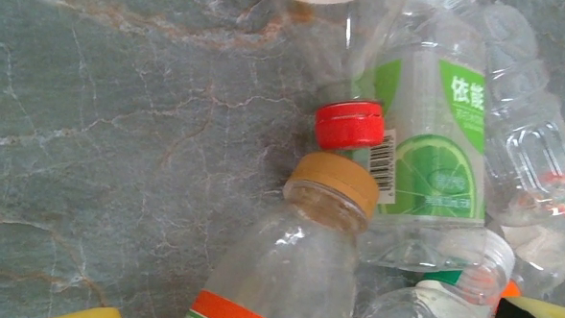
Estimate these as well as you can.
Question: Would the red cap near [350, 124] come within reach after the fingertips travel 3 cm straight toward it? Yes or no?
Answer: no

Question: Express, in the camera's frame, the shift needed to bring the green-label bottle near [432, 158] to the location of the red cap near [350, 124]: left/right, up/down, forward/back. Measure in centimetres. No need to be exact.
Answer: left: 4 cm, up: 1 cm, back: 1 cm

